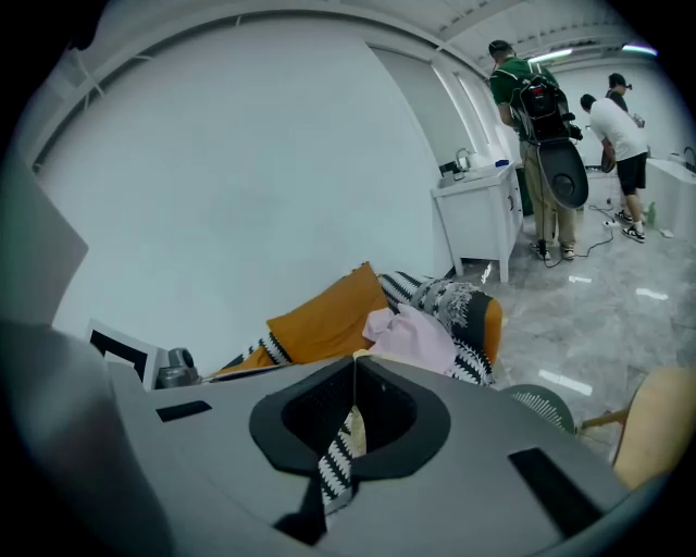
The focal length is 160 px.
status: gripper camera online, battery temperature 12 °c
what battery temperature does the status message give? 12 °c
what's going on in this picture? a fisheye view over a grey gripper shows a pile of colourful fabrics and cushions near a white wall, with a few people standing around in the background.
the depth at the white table at <480, 217>? Answer in a sentence. The depth at the white table at <480, 217> is 94.2 centimetres.
What's the z-distance of the surface at <351, 211> from the camera? Answer in a sentence. The distance between the lens and the surface at <351, 211> is 85.3 centimetres.
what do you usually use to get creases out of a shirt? an iron
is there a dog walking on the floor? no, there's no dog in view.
Looking at this photo, would you say the surface at <390, 183> is nearer to the camera than the surface at <464, 230>? yes
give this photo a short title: fabric pile in a white room
